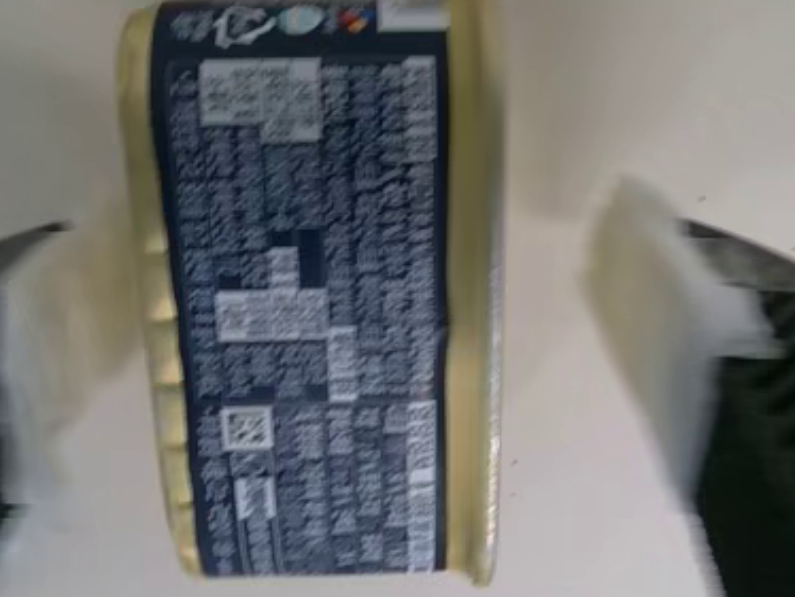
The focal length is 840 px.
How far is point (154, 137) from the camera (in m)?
0.11
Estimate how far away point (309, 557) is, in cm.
12.9
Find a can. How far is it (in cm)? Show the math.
Pixel: (315, 139)
Opposite edges: (140, 293), (501, 280)
Span in pixels = sqrt((501 - 140)^2 + (293 - 280)^2) = 361 px
True span ≈ 5.0 cm
Distance = focal length * true span / span in pixels = 840 * 5.0 / 361 = 11.6 cm
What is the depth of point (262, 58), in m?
0.10
